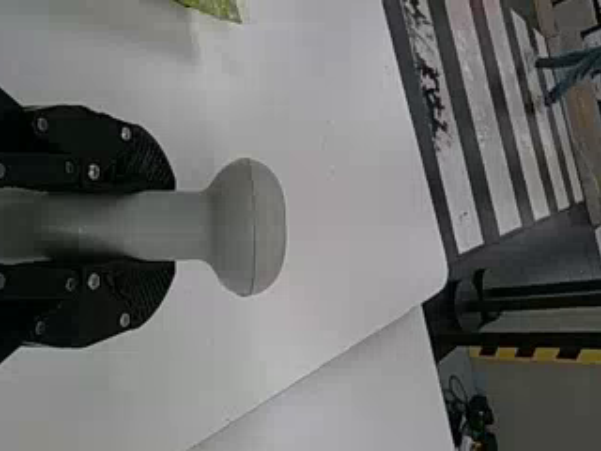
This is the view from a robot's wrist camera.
The spot at pixel x=491, y=153 is at a depth of 3.09m.
In camera coordinates, the spot at pixel x=391, y=19 has a depth of 2.32m.
A string stretched from the spot at pixel x=94, y=391 to the spot at pixel x=305, y=297 would measure 0.20m.
The spot at pixel x=455, y=230 appears at a camera distance of 2.42m.
From where the picture was taken, the spot at pixel x=205, y=309 is about 0.32m away.
